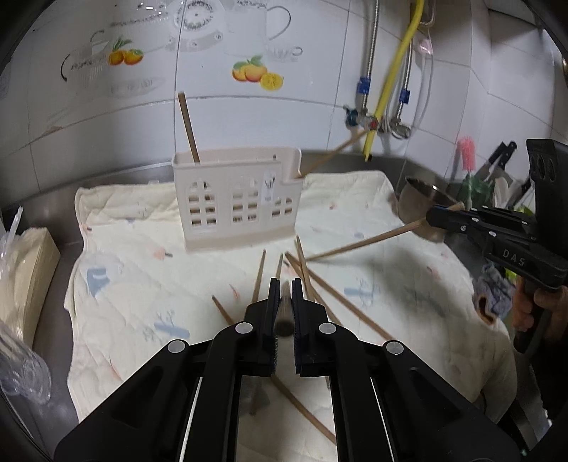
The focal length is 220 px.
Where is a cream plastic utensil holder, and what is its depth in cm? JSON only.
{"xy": [241, 196], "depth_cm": 29.5}
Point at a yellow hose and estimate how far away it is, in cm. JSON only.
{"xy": [393, 73], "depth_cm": 36.4}
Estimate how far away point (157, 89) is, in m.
0.259
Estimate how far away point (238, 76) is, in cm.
30.9
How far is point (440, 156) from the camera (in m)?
0.499
